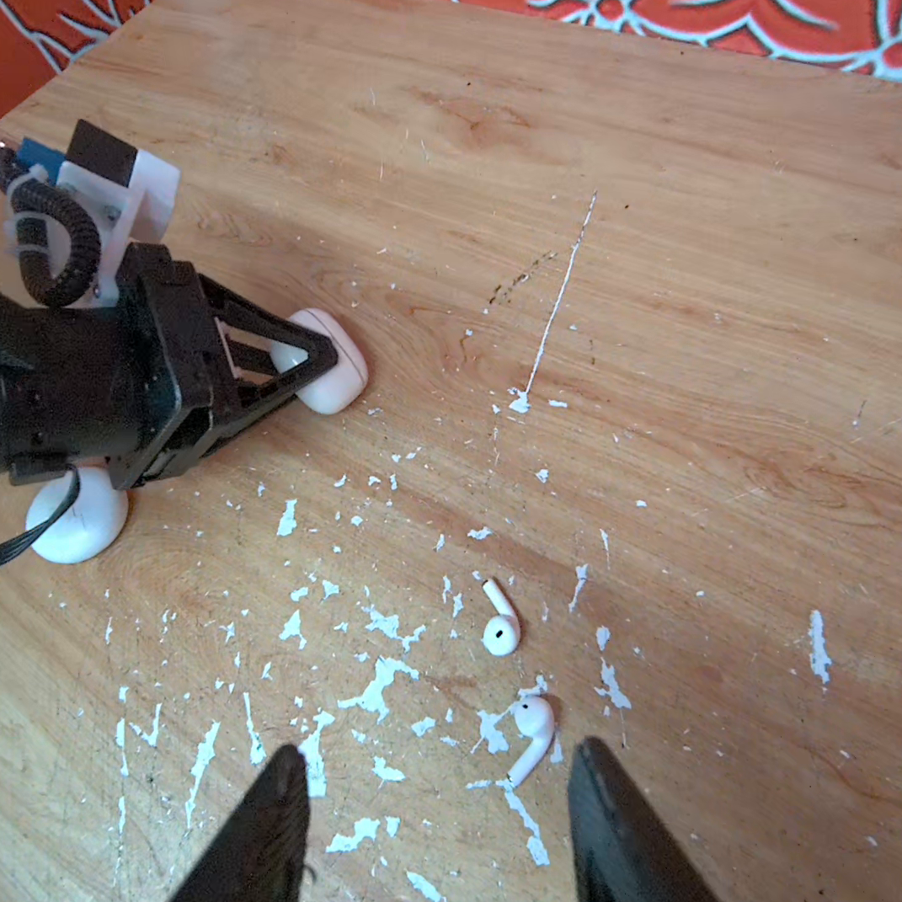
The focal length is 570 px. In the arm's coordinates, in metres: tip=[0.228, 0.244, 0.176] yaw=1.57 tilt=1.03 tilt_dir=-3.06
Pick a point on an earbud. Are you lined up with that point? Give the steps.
Earbud: at (501, 636)
Where the gripper would land if lowered vertically: (490, 801)
Error right in the picture: about 0.008 m
Error up in the picture: about 0.061 m
Picture right, in the arm's axes = (cos(yaw), sin(yaw)) = (cos(1.57), sin(1.57)) = (0.001, 1.000)
Picture up, in the arm's axes = (-sin(yaw), cos(yaw)) = (-1.000, 0.001)
Move = error right * picture right + error up * picture up = 0.008 * (0.001, 1.000) + 0.061 * (-1.000, 0.001) = (-0.061, 0.008) m
Goal = tip + move = (0.228, 0.244) + (-0.061, 0.008) = (0.167, 0.252) m
Distance to move = sqrt((-0.061)^2 + 0.008^2) = 0.062 m
Lined up (within 0.02 m)? 0.062 >= 0.02, so no
